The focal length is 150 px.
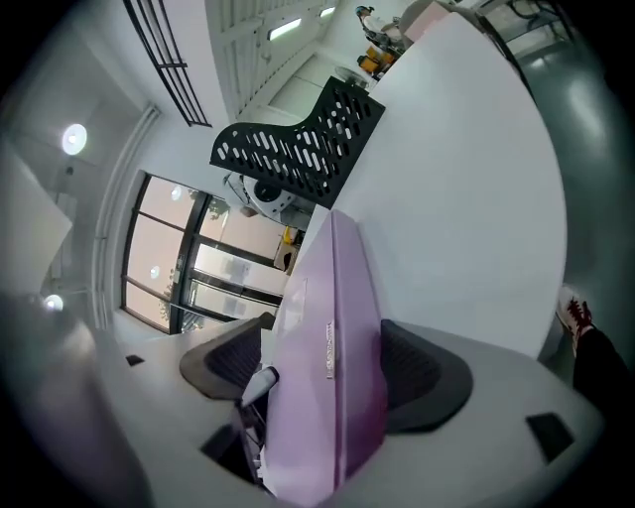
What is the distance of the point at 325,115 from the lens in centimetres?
23.4

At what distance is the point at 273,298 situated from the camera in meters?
3.21

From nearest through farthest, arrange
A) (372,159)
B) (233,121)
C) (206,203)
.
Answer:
(372,159) < (233,121) < (206,203)

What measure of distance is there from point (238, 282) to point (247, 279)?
0.21m

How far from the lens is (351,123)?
24.2 centimetres

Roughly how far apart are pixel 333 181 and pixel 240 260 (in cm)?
317.6

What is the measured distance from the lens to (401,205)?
0.429 ft

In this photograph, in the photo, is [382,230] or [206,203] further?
[206,203]

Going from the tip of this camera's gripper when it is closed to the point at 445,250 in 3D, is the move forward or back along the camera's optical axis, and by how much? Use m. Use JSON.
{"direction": "back", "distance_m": 0.028}

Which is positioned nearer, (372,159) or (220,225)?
(372,159)

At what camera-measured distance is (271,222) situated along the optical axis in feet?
10.33

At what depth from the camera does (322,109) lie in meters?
0.23

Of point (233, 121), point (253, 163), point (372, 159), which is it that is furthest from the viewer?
point (233, 121)

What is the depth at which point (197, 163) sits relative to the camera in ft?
7.83

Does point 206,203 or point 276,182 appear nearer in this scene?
point 276,182

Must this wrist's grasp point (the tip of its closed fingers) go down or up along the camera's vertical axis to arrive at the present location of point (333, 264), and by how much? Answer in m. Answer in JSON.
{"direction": "up", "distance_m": 0.038}

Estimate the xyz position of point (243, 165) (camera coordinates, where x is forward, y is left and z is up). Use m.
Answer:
(0.282, 0.162, 0.178)

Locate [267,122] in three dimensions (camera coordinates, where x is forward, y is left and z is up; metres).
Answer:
(2.674, 1.130, 2.790)

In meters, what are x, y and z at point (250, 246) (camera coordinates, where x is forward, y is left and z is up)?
(3.040, 1.443, 0.016)

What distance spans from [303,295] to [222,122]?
340.2 cm

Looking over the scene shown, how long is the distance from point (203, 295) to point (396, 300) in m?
3.80

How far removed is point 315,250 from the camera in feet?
0.65

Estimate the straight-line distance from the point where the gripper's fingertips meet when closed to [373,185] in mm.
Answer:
186

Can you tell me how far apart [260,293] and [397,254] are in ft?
11.27

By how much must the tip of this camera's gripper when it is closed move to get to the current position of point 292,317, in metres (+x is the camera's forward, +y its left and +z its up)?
(0.095, 0.030, -0.049)

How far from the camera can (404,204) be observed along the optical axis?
0.13 m

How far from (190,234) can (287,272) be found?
2.27m
